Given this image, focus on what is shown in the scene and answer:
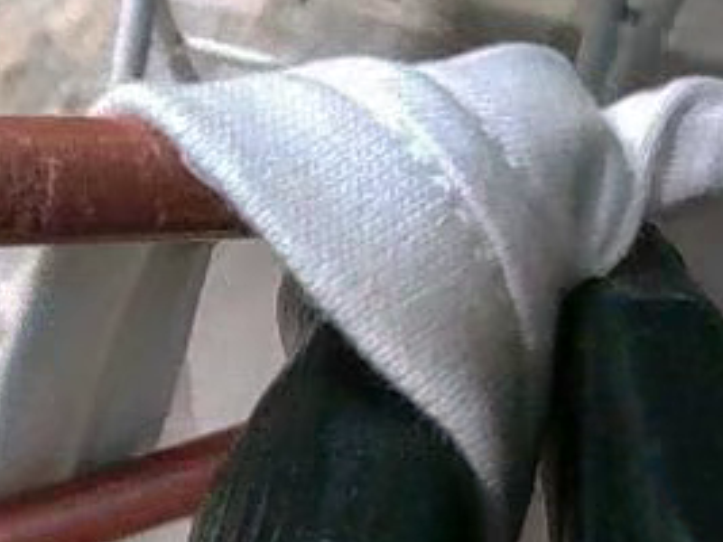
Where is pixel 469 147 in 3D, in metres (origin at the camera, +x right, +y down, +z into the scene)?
(0.007, -0.008, 0.071)

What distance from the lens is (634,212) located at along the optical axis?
0.272ft

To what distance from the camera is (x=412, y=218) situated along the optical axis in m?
0.07

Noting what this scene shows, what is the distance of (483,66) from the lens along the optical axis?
85 mm

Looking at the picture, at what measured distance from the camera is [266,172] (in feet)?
0.23

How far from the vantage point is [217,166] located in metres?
0.07

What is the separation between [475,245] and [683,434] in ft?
0.06

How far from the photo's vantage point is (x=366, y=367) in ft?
0.21

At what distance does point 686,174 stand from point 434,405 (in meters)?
0.04

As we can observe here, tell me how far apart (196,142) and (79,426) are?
65 millimetres

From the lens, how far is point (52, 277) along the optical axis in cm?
10.0

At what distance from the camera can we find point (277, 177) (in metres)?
0.07

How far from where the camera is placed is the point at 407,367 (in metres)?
0.06

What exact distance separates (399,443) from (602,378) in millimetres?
13

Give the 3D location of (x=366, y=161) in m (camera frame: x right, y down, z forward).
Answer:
(0.000, -0.007, 0.070)

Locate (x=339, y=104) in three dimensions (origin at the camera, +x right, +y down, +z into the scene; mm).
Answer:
(-1, -11, 73)
